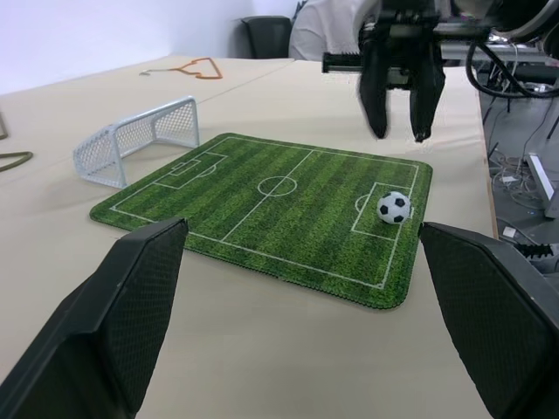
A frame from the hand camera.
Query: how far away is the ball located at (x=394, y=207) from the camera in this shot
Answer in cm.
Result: approx. 23.2cm
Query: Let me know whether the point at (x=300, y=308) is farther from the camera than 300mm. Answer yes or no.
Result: no
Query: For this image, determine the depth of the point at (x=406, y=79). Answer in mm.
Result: approx. 261mm
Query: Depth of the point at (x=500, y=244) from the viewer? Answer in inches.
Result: approx. 2.9in
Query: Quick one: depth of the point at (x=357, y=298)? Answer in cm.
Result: approx. 18.0cm
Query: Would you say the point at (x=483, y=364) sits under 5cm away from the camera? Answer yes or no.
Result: no
